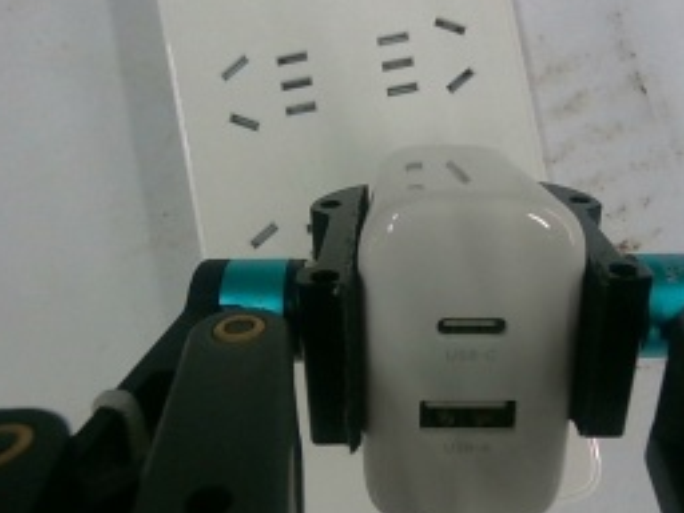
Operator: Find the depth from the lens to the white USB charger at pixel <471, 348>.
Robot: Approximately 8.4 cm.
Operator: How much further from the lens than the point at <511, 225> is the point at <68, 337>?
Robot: Approximately 10.1 cm.
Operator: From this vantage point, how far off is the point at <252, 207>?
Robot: Approximately 14.4 cm.
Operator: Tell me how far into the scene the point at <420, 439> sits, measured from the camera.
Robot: Approximately 9.0 cm.
